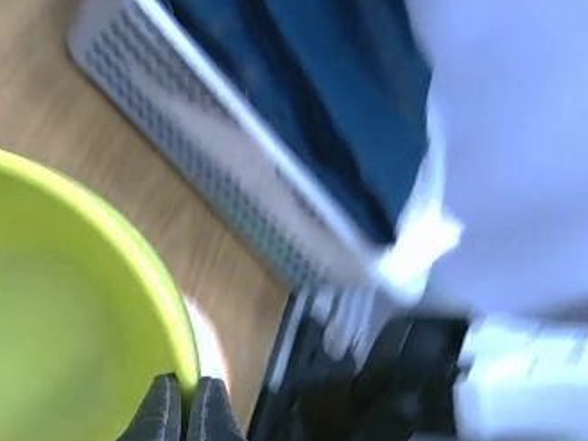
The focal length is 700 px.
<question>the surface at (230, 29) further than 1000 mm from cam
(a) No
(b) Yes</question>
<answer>a</answer>
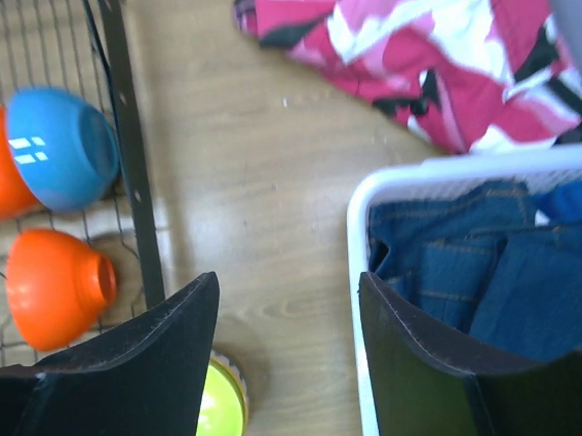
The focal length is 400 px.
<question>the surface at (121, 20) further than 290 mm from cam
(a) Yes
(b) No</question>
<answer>a</answer>
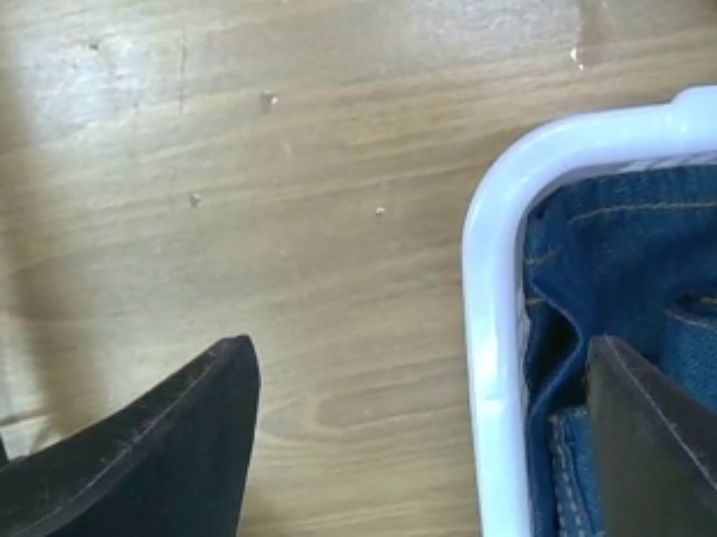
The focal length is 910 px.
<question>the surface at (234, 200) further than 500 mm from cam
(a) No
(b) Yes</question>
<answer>a</answer>
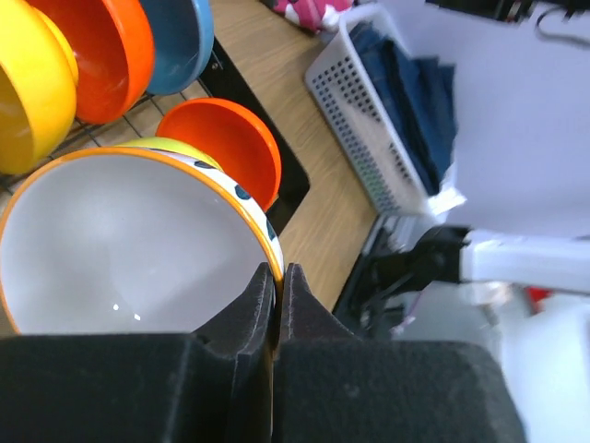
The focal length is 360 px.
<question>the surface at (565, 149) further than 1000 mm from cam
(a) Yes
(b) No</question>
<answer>b</answer>
